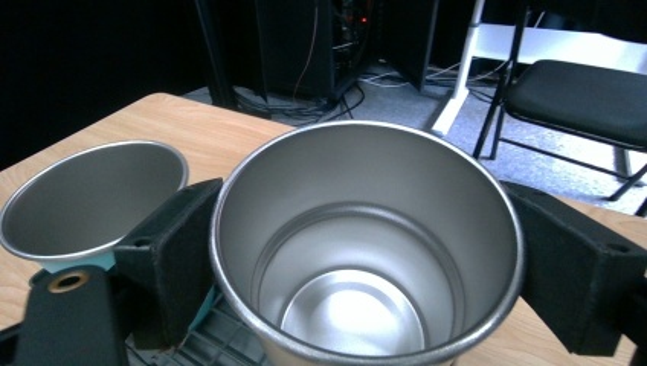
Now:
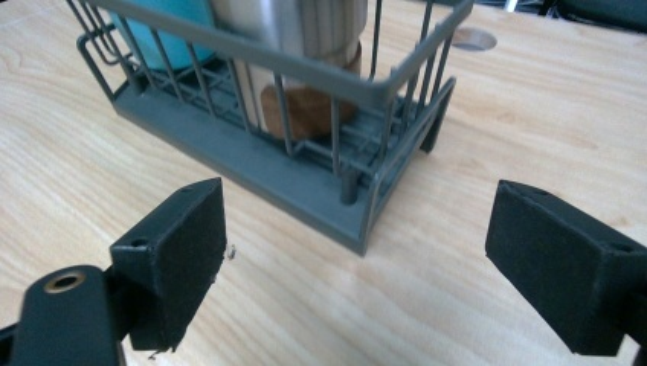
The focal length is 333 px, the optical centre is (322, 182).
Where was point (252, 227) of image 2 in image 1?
out of view
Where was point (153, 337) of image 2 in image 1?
on the gripper
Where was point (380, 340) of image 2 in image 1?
out of view
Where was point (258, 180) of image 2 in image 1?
out of view
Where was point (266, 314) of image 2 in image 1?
out of view
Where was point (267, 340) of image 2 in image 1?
out of view
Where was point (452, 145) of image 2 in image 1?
out of view
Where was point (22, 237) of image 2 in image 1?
out of view
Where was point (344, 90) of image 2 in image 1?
out of view
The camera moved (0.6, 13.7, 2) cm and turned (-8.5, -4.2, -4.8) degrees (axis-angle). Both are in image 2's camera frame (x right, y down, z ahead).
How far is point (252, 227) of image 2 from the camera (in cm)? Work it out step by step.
Same point in image 1: out of view, so can't triangulate
Estimated depth ≈ 19.2 cm
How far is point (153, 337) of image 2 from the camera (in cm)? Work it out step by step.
Same point in image 1: it moves with the camera, so can't triangulate
Estimated depth ≈ 6.4 cm
